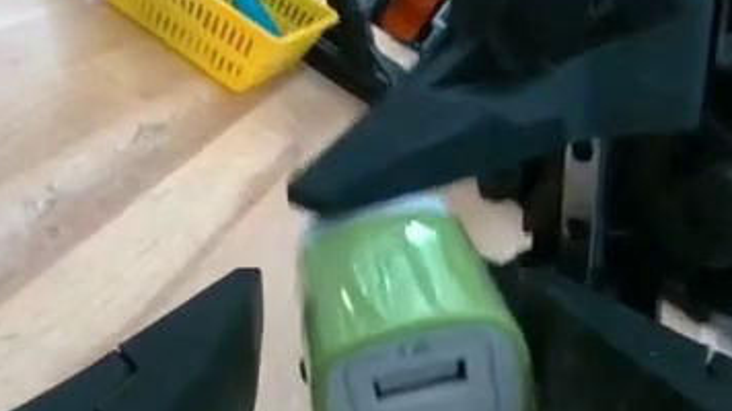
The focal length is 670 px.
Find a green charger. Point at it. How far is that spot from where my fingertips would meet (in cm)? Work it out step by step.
Where the fingertips would meet: at (391, 294), depth ~ 10.9 cm
Green charger: at (418, 360), depth ~ 8.6 cm
Ahead = object depth - fingertip depth = 8.6 - 10.9 = -2.3 cm
Right of the fingertips ~ 0.1 cm
Down from the fingertips ~ 0.5 cm
Total distance = sqrt(ahead**2 + right**2 + down**2) = sqrt((-2.3)**2 + 0.1**2 + 0.5**2) = 2.4 cm
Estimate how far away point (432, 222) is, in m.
0.105
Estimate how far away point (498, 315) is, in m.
0.088
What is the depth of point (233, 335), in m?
0.084
